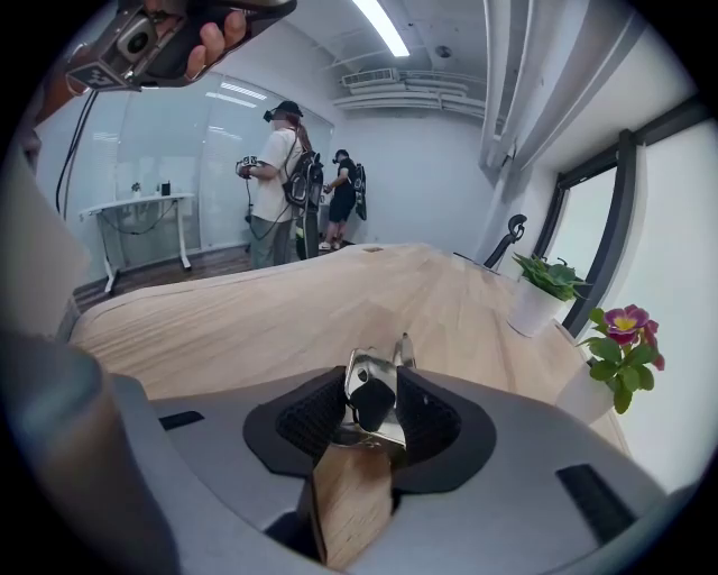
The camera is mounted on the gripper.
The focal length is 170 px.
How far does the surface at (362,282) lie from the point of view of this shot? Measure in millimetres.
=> About 313 millimetres from the camera.
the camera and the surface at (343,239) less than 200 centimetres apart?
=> No
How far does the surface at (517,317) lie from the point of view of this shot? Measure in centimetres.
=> 26 centimetres.
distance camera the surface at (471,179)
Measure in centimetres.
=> I'd say 202 centimetres.
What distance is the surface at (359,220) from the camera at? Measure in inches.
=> Somewhere near 125 inches.
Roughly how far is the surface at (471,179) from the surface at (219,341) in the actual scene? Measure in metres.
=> It comes to 3.03 metres.
